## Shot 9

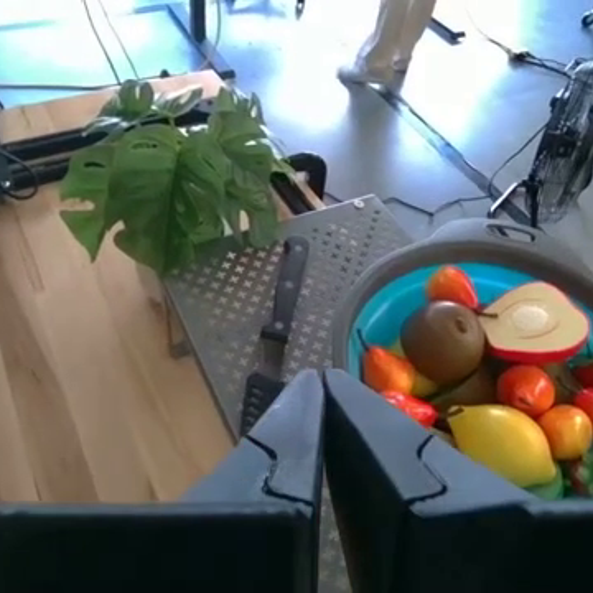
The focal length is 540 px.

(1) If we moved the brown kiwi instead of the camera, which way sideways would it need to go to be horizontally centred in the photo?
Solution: left
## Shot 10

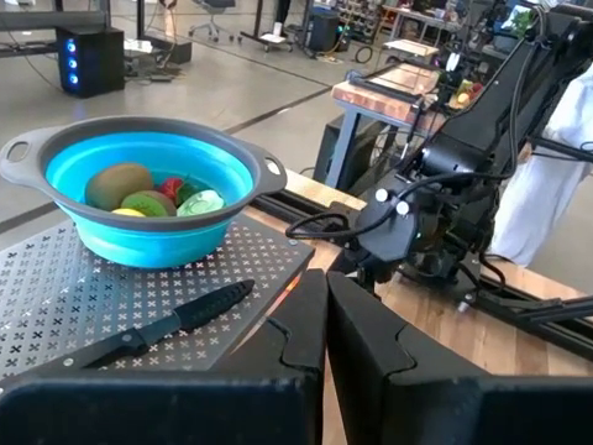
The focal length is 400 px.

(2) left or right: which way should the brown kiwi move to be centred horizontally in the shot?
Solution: right
